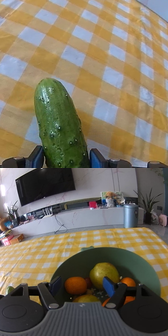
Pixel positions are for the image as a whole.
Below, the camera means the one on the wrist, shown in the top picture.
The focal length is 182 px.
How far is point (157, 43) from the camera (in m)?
0.346
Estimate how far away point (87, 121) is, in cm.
20.9
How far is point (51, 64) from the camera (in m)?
0.222
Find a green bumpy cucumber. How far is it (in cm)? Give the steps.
Location: (61, 133)
Endpoints: (42, 145), (84, 136)
Size in the image = √((84 - 42)² + (145 - 136)²) = 43 px
Actual size ≈ 3.4 cm
Depth = focal length × actual size / size in the image = 182 × 3.4 / 43 = 14.4 cm
